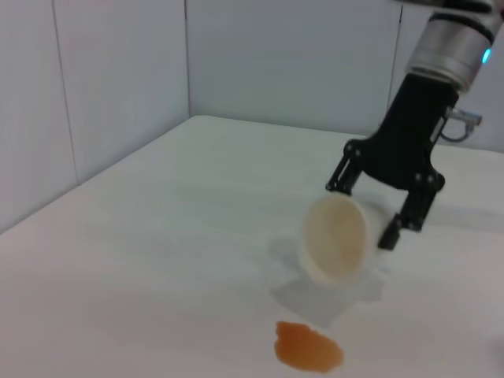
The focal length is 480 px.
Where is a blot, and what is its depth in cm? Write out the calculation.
Pixel: (309, 347)
Opposite edges: (275, 342), (343, 353)
Size in pixels = sqrt((343 - 275)^2 + (353 - 342)^2) = 69 px
Actual size: about 5.5 cm
Depth = focal length * actual size / size in pixels = 480 * 5.5 / 69 = 38.3 cm
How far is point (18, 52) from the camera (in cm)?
51.0
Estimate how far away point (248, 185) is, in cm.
67.1
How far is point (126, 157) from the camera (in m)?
0.749
